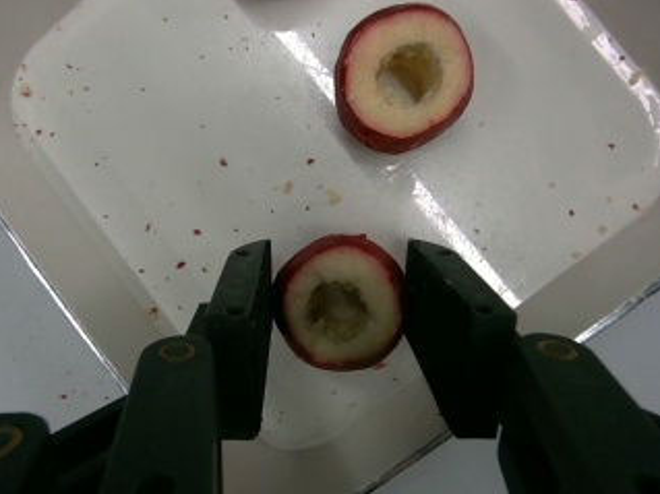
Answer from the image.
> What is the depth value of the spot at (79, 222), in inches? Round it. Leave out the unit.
5
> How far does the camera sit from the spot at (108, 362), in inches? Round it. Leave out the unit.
5
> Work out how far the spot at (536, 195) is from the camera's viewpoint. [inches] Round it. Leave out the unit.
4
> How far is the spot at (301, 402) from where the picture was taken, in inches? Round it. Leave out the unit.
5
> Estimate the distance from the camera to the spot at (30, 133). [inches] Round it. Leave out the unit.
5
